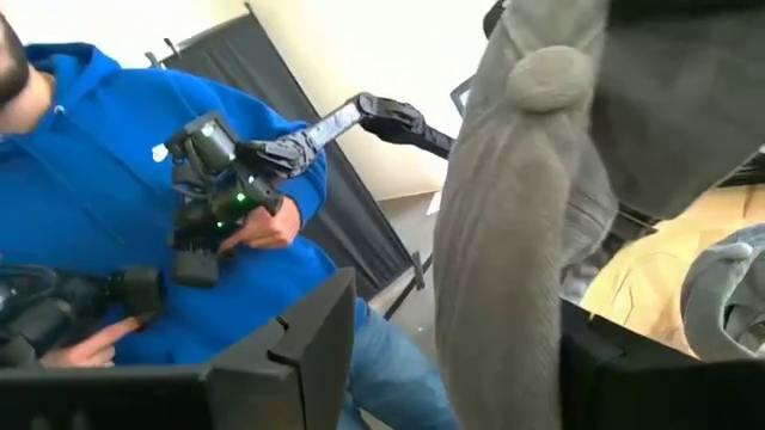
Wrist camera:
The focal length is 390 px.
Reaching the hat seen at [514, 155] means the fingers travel 0.017 m to the right, 0.039 m up and 0.013 m back.
